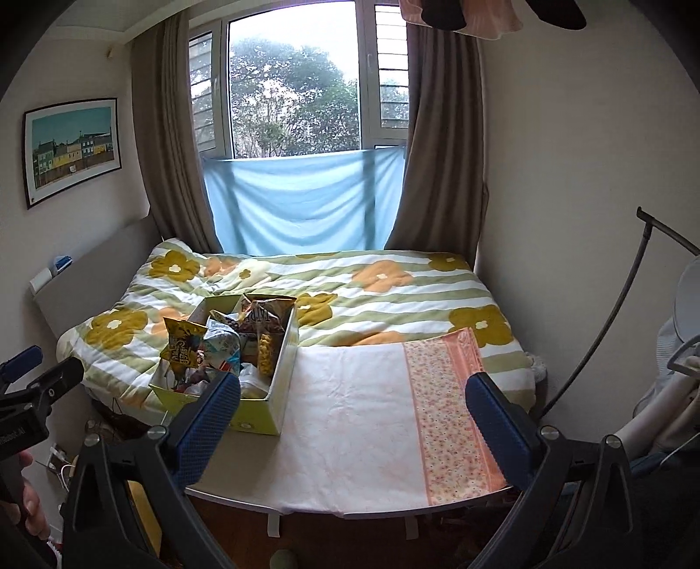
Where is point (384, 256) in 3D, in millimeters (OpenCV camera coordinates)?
(191, -223, 1464)

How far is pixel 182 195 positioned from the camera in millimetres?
1410

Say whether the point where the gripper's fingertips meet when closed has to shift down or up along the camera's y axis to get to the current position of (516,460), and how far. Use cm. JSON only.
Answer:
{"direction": "down", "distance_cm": 1.9}

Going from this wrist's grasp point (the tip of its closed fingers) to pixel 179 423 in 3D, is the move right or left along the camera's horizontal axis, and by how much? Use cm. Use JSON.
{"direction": "left", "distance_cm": 6.1}

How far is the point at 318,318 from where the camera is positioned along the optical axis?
3.481ft

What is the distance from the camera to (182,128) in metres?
1.171

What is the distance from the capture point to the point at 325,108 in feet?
4.586

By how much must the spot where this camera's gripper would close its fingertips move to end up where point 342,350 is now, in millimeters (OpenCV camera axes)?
(-19, 96, 524)

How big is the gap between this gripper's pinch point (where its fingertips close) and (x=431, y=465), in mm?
386

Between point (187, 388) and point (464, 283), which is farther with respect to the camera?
point (464, 283)

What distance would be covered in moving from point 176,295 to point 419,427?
4.063 ft

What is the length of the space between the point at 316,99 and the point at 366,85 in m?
0.334

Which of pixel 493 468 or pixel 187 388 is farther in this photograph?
pixel 187 388

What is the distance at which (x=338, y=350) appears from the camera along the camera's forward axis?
2.146ft

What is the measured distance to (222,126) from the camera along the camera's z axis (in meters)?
1.377

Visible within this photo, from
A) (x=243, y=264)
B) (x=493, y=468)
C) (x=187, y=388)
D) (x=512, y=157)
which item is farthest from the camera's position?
(x=243, y=264)

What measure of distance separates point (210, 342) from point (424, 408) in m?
0.435

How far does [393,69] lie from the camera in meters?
1.242

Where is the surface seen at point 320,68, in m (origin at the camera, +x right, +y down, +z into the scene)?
(-0.188, -1.463, 1.246)

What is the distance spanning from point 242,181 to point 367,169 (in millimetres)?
841

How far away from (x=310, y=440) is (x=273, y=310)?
0.283 m

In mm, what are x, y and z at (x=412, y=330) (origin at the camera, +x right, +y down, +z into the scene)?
(232, 124, 967)

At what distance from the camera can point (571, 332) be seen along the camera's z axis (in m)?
0.699

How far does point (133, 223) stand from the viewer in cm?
125.4

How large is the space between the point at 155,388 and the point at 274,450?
251 millimetres

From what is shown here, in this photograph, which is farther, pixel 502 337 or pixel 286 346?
pixel 502 337

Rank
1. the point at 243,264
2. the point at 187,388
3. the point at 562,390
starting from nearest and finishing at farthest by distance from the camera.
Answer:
the point at 187,388 → the point at 562,390 → the point at 243,264
